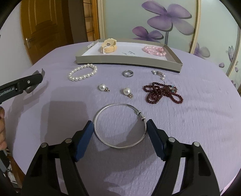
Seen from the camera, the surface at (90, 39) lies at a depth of 2.329 metres.
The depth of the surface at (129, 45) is 0.338 metres.
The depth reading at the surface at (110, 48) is 0.275 metres.
